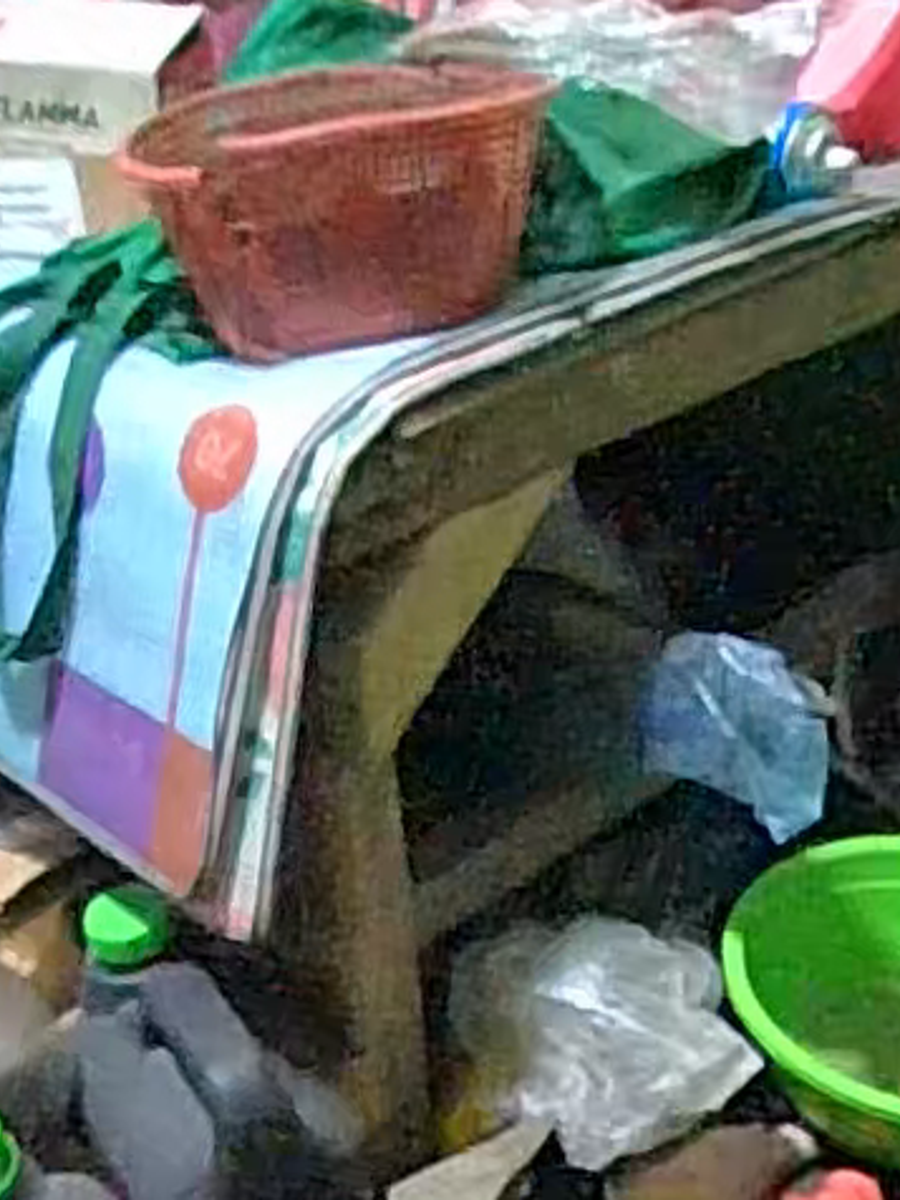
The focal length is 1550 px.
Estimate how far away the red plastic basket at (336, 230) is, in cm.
74.2
